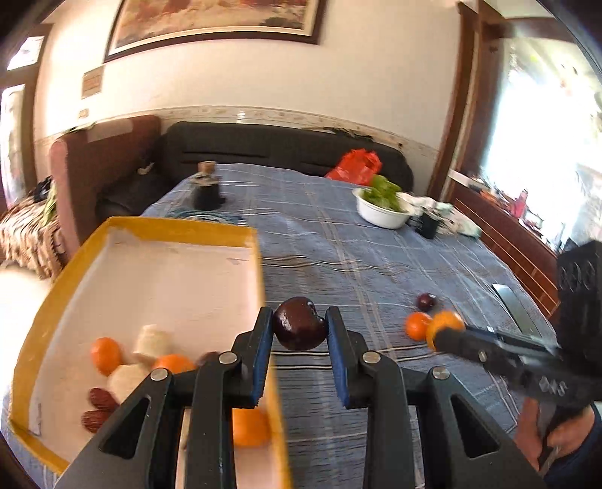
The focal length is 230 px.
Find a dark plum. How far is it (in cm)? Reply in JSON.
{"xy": [298, 328], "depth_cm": 10.9}
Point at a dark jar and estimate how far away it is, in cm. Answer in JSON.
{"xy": [205, 188], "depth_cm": 42.1}
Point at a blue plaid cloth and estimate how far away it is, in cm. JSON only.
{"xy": [376, 233], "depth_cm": 46.8}
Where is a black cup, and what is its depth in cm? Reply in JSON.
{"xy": [429, 225], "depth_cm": 50.2}
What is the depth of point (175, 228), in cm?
29.9
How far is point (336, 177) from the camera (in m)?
1.217
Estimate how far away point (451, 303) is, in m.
0.313
